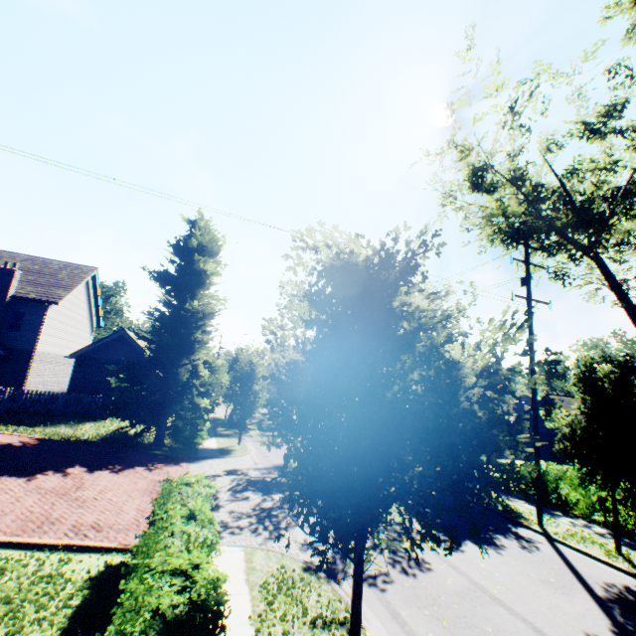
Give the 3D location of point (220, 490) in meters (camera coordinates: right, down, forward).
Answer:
(-3.88, 6.84, 12.61)

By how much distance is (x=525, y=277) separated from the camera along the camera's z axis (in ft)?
47.4

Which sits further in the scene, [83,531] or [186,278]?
[186,278]

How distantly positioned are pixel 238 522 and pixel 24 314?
22.5 metres

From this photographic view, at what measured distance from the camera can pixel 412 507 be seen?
427cm

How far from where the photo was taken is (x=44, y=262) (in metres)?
26.2

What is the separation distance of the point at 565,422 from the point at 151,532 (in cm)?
1329

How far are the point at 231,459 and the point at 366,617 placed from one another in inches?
509

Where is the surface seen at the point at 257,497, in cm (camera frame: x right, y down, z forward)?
(-232, 691, 1225)

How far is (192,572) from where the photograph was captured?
4.34 meters

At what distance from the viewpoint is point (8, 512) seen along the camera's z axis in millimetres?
8156

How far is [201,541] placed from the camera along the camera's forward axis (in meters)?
5.12

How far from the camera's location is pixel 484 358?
402 centimetres

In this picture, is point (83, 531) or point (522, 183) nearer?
point (83, 531)

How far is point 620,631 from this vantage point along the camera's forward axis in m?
6.65

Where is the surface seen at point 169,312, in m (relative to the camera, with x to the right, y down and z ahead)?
(-8.39, -0.31, 17.95)

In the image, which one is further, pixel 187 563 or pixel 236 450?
pixel 236 450

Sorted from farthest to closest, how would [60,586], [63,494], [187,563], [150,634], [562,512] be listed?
[562,512] → [63,494] → [60,586] → [187,563] → [150,634]

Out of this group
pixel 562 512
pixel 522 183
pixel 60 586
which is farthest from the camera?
pixel 522 183

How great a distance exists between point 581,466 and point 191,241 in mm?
20651

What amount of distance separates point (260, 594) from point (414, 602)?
11.0ft

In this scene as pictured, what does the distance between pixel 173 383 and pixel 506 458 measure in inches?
1126

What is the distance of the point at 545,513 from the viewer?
1373cm
